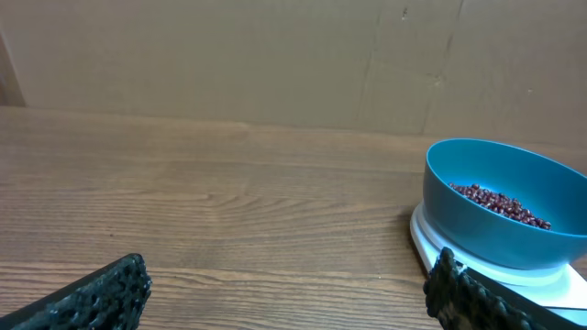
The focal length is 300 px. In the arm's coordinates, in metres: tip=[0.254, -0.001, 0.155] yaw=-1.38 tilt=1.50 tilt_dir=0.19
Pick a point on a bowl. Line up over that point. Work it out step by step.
Bowl: at (500, 228)
Going straight down, the gripper lands: below the picture
Offset right in the picture ≈ 0.178 m
Offset up in the picture ≈ 0.120 m
Picture right, in the arm's axes = (cos(yaw), sin(yaw)) = (cos(-1.38), sin(-1.38)) = (0.190, -0.982)
Picture up, in the arm's axes = (-sin(yaw), cos(yaw)) = (0.982, 0.190)
Move = offset right × picture right + offset up × picture up = 0.178 × (0.190, -0.982) + 0.120 × (0.982, 0.190) = (0.152, -0.152) m
New position = tip + move = (0.254, -0.001) + (0.152, -0.152) = (0.406, -0.153) m
Distance to move = √(0.152² + (-0.152)²) = 0.215 m
Already lined up (within 0.02 m)? 0.215 ≥ 0.02, so no
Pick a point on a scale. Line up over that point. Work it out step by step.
Scale: at (424, 240)
Going straight down, the gripper lands: below the picture
Offset right in the picture ≈ 0.156 m
Offset up in the picture ≈ 0.174 m
Picture right, in the arm's axes = (cos(yaw), sin(yaw)) = (cos(-1.38), sin(-1.38)) = (0.190, -0.982)
Picture up, in the arm's axes = (-sin(yaw), cos(yaw)) = (0.982, 0.190)
Move = offset right × picture right + offset up × picture up = 0.156 × (0.190, -0.982) + 0.174 × (0.982, 0.190) = (0.201, -0.120) m
New position = tip + move = (0.254, -0.001) + (0.201, -0.120) = (0.455, -0.121) m
Distance to move = √(0.201² + (-0.120)²) = 0.234 m
Already lined up (within 0.02 m)? 0.234 ≥ 0.02, so no
